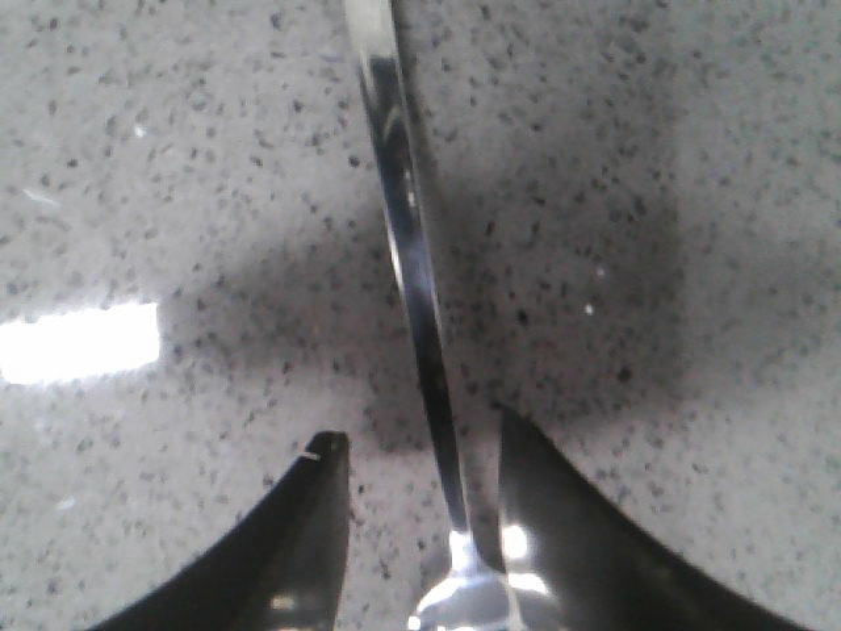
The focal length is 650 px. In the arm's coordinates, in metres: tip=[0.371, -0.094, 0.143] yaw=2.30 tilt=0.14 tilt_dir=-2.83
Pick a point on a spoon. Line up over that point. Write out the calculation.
Spoon: at (475, 598)
Going straight down, the gripper lands at: (423, 413)
Offset right in the image ≈ 0.012 m
Offset up in the image ≈ -0.050 m
Image right, in the arm's axes = (cos(yaw), sin(yaw)) = (cos(2.30), sin(2.30)) = (-0.666, 0.746)
Image up, in the arm's axes = (-sin(yaw), cos(yaw)) = (-0.746, -0.666)
Move = offset right · image right + offset up · image up = 0.012 · (-0.666, 0.746) + (-0.050) · (-0.746, -0.666) = (0.029, 0.042) m
New position = tip + move = (0.371, -0.094) + (0.029, 0.042) = (0.400, -0.052) m
Distance to move = √(0.029² + 0.042²) = 0.051 m
Lined up before moving (within 0.02 m)? 0.051 ≥ 0.02, so no
